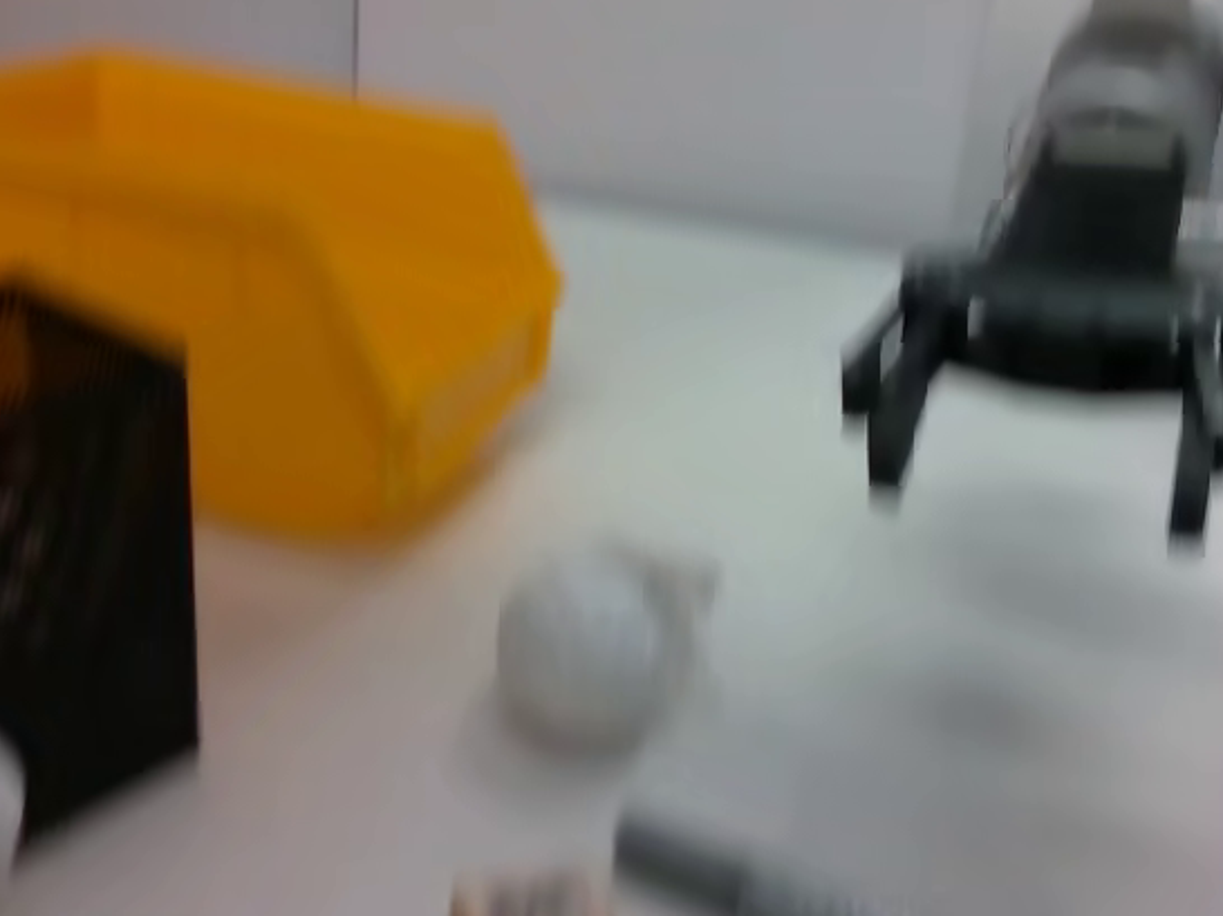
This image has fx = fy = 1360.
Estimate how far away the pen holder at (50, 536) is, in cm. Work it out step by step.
Actual span: about 12.4 cm
Opposite edges: (63, 312), (63, 820)
Span in the image = 820 - 312 = 508 px
Distance from the camera = focal length * actual span / span in the image = 1360 * 12.4 / 508 = 33.2 cm
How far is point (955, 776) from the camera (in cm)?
38.0
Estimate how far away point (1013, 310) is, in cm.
35.8
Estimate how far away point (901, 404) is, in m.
0.346
